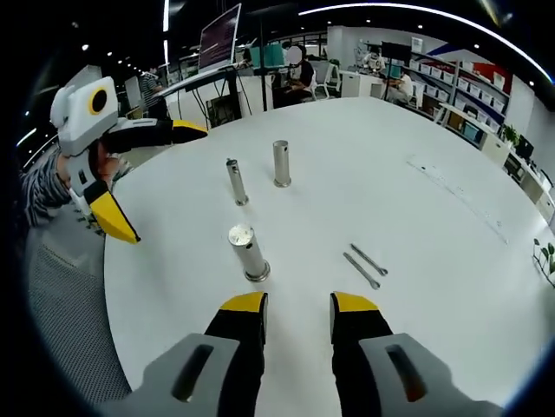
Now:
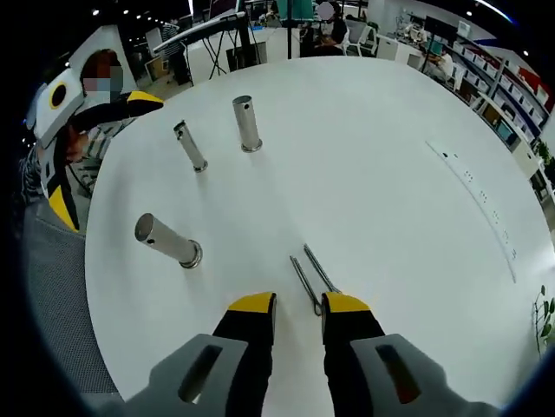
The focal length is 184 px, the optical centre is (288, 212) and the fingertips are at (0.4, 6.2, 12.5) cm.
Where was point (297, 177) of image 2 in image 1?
[327, 202]
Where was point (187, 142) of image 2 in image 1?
[238, 177]
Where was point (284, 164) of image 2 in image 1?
[313, 194]
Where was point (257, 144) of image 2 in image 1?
[288, 181]
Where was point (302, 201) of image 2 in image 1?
[337, 217]
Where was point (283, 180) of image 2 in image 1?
[317, 205]
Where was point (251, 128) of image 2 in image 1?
[285, 167]
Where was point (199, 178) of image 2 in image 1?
[243, 210]
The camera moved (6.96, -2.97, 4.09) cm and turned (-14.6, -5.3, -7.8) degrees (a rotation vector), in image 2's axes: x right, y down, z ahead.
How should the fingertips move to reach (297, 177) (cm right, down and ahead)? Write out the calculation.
In image 1: (327, 202)
Lens distortion: small
Without the rotation = (327, 202) rotated by (14.6, 5.3, 7.8) degrees = (352, 160)
Parallax in x = 352 - 297 = 55 px
Pixels from centre = 352 - 288 = 64 px
Depth = (focal length · move right - pixels from centre · move ahead) / parallax = (184 · 6.96 - 64 · 4.09) / 55 = (1280.64 - 261.76) / 55 = 1018.88 / 55 = 18.5 cm
Right of the camera = (x - centre x) · depth / focal length = (297 - 288) · 18.5 / 184 = 0.9 cm
Down from the camera = (y - centre y) · depth / focal length = (177 - 212) · 18.5 / 184 = -3.5 cm
From the fingertips = (right, down, depth) - fingertips = (0.9, -3.5, 18.5) - (0.4, 6.2, 12.5) = (0.5, -9.7, 6.0) cm
Between the fingers? no
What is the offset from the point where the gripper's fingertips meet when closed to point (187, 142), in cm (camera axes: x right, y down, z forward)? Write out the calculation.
In image 1: (238, 177)
Lens distortion: too large to triangulate
Depth by eye ≈ 15.3 cm
Right of the camera ≈ -10.0 cm
Down from the camera ≈ -7.0 cm
From the fingertips = (right, down, depth) - fingertips = (-10.0, -7.0, 15.3) - (0.4, 6.2, 12.5) = (-10.4, -13.2, 2.8) cm
Between the fingers? no
